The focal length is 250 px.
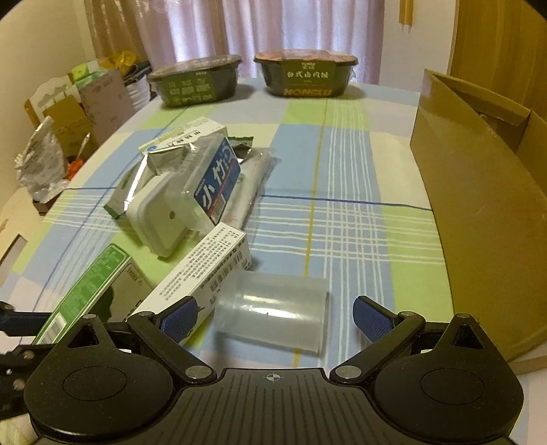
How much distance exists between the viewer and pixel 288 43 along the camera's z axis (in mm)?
1149

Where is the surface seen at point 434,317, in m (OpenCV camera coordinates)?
(0.135, 0.067, 0.176)

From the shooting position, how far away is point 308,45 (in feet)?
3.707

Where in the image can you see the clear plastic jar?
(274, 315)

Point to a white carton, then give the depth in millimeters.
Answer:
[205,270], 175 millimeters

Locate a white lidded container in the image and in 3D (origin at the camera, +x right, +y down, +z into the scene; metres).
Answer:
(161, 215), at (-0.098, -0.019, 0.209)

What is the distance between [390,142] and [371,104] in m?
0.158

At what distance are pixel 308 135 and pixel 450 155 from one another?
0.710ft

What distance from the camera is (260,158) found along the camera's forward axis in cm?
29.8

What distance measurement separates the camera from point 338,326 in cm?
18.2

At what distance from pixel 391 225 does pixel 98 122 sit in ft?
4.004

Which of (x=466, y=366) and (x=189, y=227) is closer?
(x=466, y=366)

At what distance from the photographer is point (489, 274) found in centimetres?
12.9

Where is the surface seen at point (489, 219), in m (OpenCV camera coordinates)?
(0.156, -0.013, 0.135)

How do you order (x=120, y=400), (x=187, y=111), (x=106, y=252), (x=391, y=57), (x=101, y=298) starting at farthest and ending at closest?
(x=391, y=57) → (x=187, y=111) → (x=106, y=252) → (x=101, y=298) → (x=120, y=400)

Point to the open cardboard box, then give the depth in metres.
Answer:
(479,191), 0.149 metres

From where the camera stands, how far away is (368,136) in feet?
1.177

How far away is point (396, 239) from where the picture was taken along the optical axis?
0.231 metres

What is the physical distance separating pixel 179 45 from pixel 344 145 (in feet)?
4.683

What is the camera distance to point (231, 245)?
189 millimetres

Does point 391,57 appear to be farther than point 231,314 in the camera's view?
Yes
